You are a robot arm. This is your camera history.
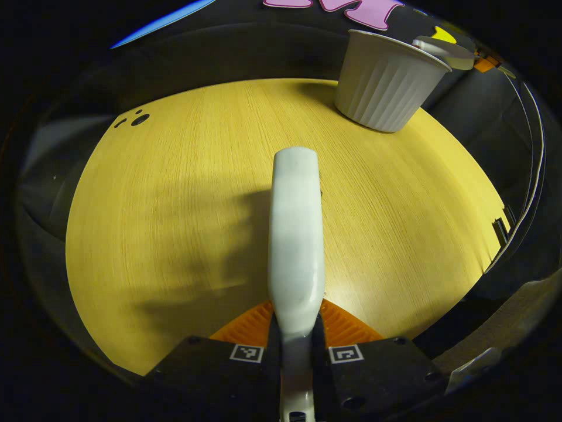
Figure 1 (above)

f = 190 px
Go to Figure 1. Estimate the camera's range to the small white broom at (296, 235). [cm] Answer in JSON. {"result_cm": 11.3}
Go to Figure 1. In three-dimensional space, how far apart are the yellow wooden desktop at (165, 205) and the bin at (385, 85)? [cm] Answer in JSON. {"result_cm": 43.2}
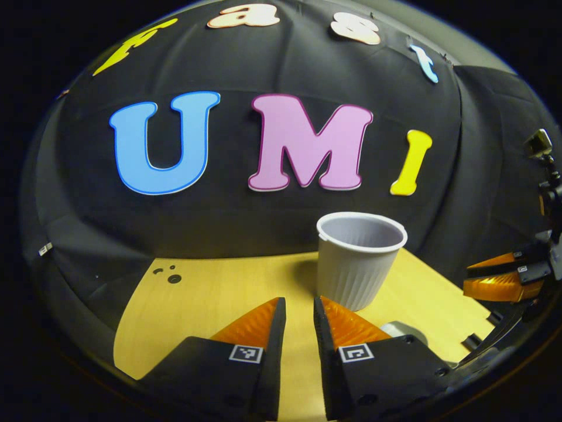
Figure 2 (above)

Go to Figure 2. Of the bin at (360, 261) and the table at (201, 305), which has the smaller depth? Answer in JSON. {"result": "bin"}
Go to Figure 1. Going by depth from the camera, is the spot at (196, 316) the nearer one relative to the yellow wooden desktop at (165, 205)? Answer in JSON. {"result": true}
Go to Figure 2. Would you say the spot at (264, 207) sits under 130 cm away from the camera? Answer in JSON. {"result": true}
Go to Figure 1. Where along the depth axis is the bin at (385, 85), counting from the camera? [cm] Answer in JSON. {"result_cm": 22.9}
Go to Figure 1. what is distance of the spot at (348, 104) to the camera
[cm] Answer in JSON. {"result_cm": 32.8}
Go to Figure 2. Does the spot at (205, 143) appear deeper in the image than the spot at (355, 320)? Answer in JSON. {"result": true}
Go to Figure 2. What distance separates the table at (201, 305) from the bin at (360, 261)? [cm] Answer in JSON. {"result_cm": 40.4}
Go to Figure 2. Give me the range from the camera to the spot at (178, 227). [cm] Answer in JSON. {"result_cm": 49.5}
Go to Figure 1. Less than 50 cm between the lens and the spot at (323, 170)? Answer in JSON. {"result": true}
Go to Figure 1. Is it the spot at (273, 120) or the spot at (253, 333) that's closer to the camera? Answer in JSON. {"result": "spot at (253, 333)"}
